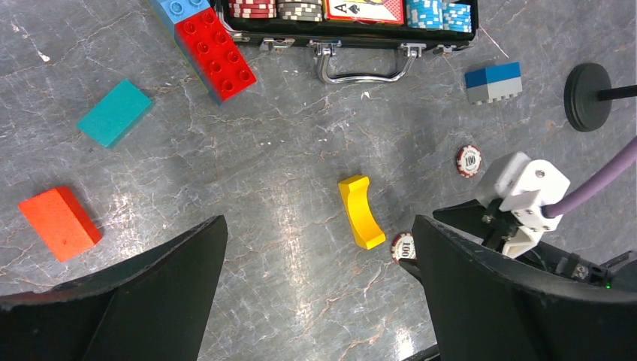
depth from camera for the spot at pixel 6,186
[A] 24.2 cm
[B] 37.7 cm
[A]
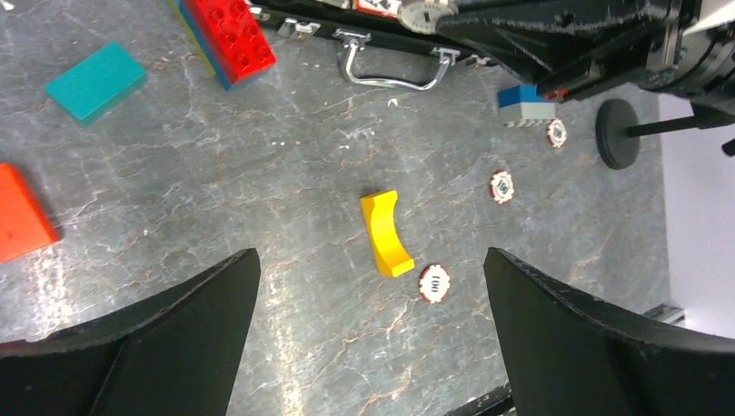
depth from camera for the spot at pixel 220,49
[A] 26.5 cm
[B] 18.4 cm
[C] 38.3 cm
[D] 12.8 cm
[A]
